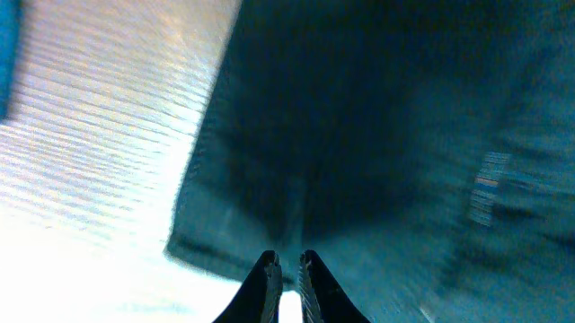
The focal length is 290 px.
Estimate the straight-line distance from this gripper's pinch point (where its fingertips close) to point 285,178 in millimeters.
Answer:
43

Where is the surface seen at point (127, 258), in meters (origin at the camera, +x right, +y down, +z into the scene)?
(-0.084, 0.050, 0.150)

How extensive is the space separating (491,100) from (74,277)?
22.0 cm

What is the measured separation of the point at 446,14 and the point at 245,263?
0.445ft

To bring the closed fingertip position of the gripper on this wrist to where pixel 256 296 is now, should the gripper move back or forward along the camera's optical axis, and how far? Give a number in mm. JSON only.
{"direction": "back", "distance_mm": 32}

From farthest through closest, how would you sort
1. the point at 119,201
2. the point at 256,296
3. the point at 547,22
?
1. the point at 119,201
2. the point at 547,22
3. the point at 256,296

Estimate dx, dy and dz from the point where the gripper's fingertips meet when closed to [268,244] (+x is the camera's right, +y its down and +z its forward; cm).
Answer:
(-0.9, 0.6, 4.5)

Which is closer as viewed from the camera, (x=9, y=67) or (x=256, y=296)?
(x=256, y=296)

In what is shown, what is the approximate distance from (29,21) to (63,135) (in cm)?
4.6

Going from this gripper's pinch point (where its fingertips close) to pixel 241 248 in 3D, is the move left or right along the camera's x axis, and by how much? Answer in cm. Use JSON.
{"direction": "left", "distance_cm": 2.3}

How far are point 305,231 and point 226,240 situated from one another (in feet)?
0.126

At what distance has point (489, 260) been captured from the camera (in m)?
0.136

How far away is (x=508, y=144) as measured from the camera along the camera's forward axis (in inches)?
4.66

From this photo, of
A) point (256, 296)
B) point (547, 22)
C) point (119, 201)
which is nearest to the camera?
point (256, 296)

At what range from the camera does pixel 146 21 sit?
10.9 cm

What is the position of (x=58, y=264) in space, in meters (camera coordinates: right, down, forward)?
(-0.124, 0.055, 0.155)

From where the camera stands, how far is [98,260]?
0.500ft

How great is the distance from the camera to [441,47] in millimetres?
106

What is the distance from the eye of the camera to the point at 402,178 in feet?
0.414

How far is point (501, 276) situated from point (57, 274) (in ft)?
0.750

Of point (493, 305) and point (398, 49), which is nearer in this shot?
point (398, 49)

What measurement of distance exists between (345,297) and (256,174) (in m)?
0.075

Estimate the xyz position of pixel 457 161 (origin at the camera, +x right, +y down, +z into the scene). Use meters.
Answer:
(0.071, 0.000, 0.123)

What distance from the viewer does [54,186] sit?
13.8 cm

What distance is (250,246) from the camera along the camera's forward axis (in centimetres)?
14.2

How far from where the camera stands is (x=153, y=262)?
150mm
